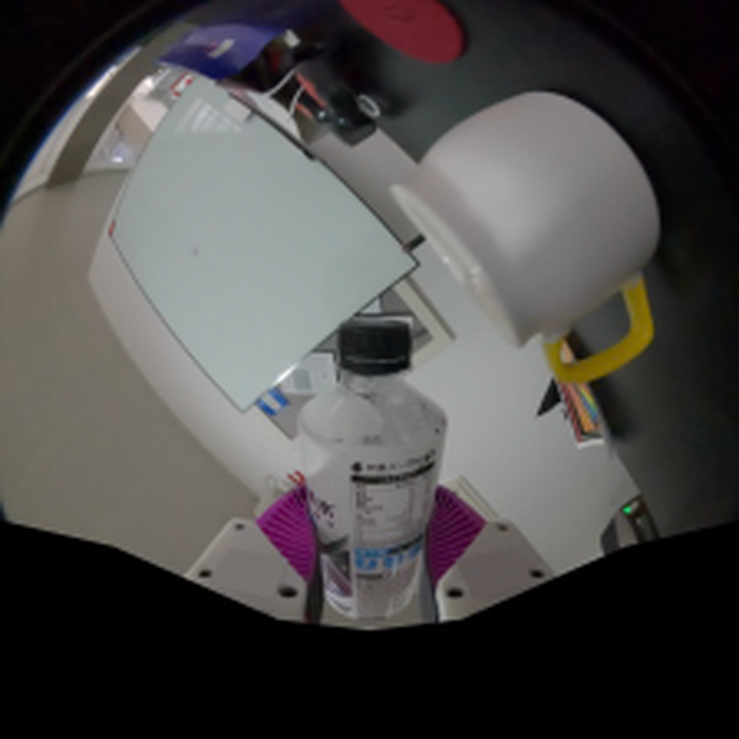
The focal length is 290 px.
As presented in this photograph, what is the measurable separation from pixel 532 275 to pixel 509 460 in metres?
1.648

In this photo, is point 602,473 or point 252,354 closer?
point 252,354

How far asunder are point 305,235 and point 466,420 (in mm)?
1116

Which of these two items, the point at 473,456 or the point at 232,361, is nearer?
the point at 232,361

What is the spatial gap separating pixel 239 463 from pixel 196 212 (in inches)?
61.77

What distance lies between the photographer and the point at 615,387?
19.7 centimetres

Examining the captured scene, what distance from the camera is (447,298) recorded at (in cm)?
113.5

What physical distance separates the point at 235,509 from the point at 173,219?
179.0 centimetres

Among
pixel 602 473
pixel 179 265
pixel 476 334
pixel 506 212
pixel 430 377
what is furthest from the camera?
pixel 602 473

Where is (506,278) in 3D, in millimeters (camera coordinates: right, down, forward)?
(35, -23, 66)

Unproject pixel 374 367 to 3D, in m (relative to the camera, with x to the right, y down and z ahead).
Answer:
(0.002, 0.000, 0.097)

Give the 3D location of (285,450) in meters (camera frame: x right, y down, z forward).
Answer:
(-0.497, 0.481, 1.600)

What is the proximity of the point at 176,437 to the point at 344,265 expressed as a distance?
1669 mm

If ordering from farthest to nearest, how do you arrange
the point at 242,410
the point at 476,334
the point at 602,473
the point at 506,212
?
1. the point at 602,473
2. the point at 476,334
3. the point at 242,410
4. the point at 506,212

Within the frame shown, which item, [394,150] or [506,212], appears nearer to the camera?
[506,212]

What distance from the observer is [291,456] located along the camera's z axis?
1.618 meters

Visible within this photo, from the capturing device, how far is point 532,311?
0.233 ft

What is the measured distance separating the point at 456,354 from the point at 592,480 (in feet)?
4.792

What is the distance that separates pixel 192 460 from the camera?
5.242 ft

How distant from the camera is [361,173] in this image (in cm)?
93.1

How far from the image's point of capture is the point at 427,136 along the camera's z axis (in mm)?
222

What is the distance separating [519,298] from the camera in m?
0.069

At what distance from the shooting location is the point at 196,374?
1470 millimetres
